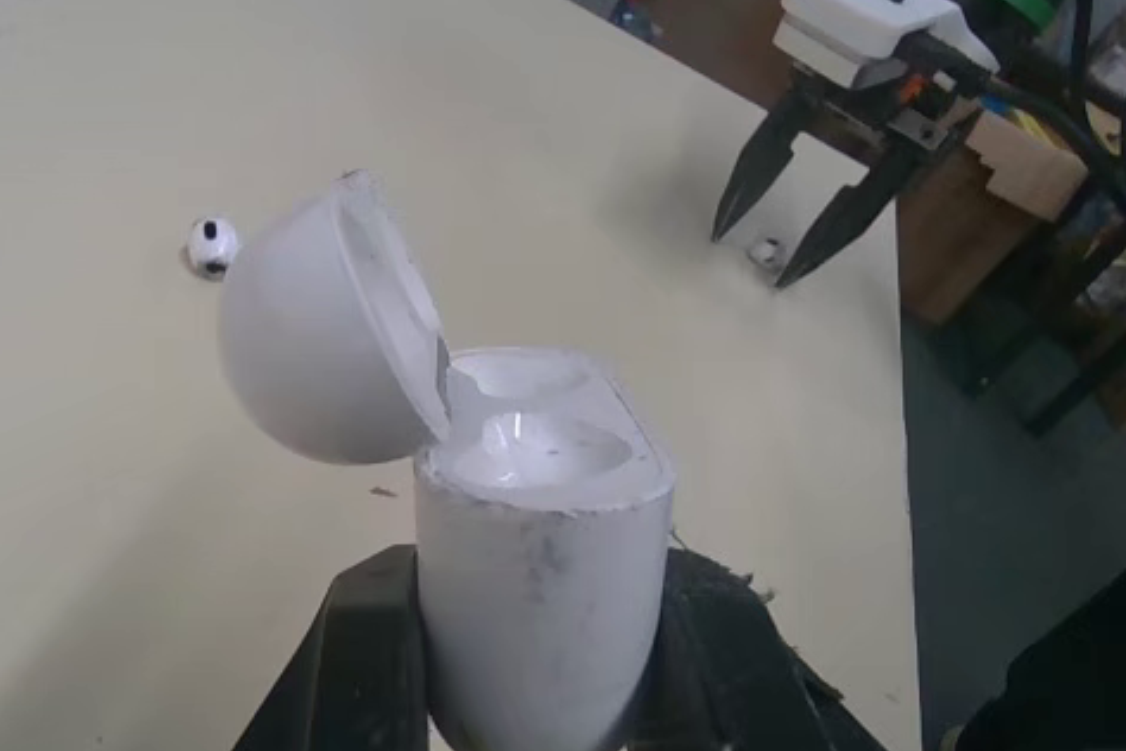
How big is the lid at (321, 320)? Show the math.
Physical span ≈ 2.0 cm
Edges: (275, 225), (388, 460)
Apparent span = √((388 - 275)² + (460 - 225)²) = 261 px
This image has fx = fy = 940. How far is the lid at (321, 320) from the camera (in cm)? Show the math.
Depth = focal length · physical span / apparent span = 940 · 2.0 / 261 = 7.2 cm
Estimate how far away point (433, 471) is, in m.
0.072
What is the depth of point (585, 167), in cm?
43.0
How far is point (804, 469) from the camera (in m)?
0.323
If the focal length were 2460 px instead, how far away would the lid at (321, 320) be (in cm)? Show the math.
Depth = focal length · physical span / apparent span = 2460 · 2.0 / 261 = 18.9 cm
